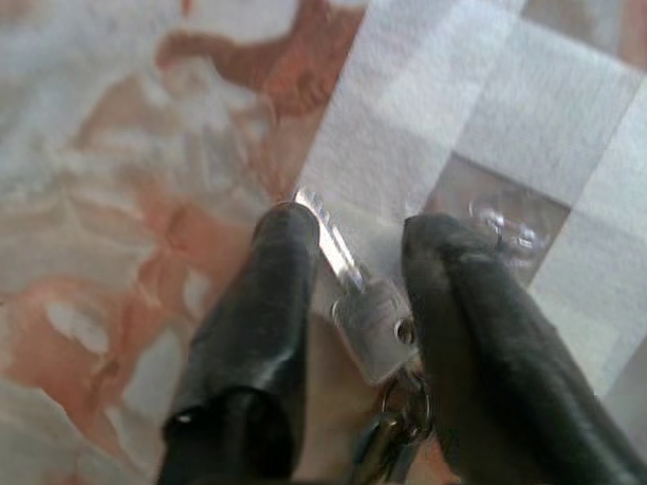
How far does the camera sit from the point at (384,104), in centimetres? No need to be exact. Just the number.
11
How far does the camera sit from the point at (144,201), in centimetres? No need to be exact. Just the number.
12
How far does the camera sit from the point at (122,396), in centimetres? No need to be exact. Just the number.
14
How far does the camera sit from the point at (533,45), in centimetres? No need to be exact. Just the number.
10
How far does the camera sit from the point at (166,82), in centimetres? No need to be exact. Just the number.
11
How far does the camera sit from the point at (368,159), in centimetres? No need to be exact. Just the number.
11
